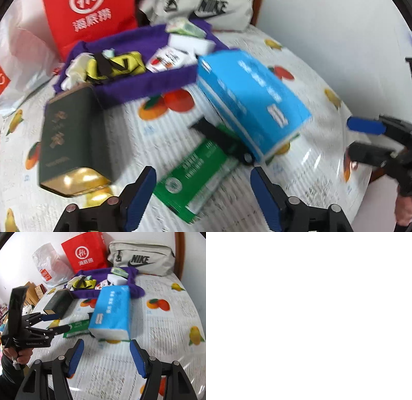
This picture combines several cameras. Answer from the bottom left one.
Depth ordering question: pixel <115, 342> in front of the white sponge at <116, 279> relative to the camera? yes
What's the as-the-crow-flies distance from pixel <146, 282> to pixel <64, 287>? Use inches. approx. 15.6 in
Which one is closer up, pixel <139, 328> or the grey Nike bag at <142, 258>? pixel <139, 328>
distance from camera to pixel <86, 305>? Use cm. approx. 32.9 cm
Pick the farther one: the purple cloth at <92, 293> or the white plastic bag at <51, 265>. the white plastic bag
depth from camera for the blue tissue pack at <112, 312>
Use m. approx. 0.195 m
